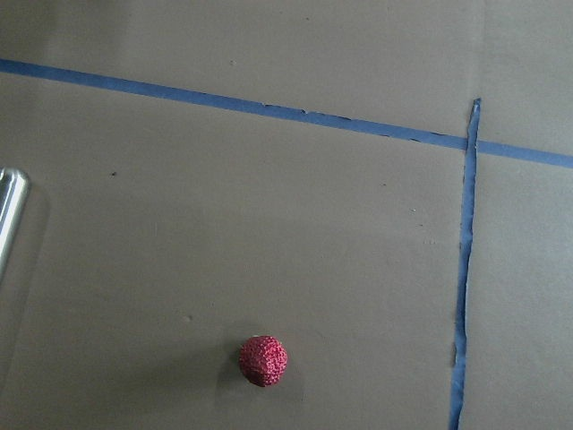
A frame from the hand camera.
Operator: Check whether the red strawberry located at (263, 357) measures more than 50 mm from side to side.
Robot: no
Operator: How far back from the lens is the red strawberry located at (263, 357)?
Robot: 260 mm
